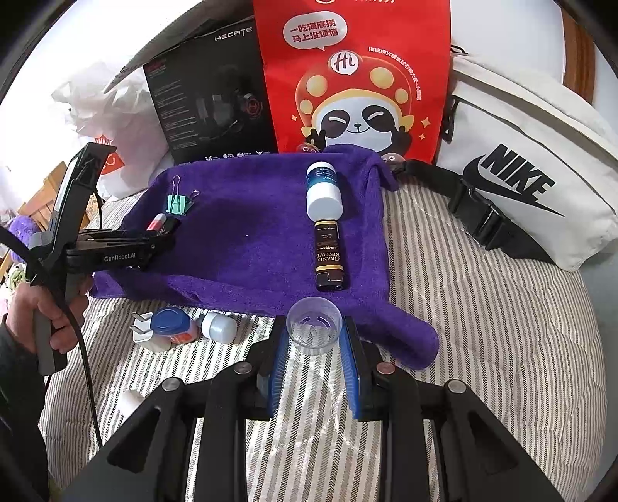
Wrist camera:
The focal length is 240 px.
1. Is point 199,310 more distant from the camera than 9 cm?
Yes.
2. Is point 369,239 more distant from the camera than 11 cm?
Yes.
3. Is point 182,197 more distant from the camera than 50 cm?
No.
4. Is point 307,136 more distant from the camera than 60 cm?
No.
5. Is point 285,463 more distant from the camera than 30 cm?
No.
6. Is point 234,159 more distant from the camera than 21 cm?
Yes.
